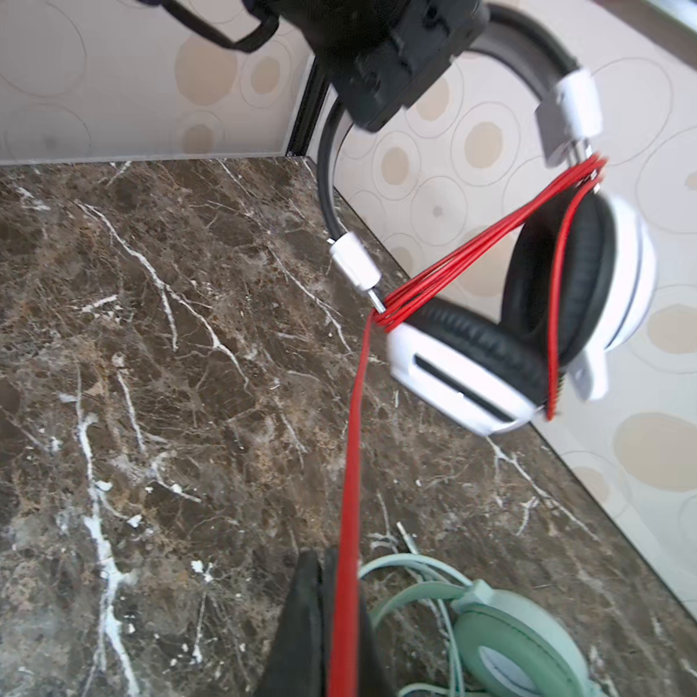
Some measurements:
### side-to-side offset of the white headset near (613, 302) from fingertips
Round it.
15 cm right

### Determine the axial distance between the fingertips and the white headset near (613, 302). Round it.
13 cm

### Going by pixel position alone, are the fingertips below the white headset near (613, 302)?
yes

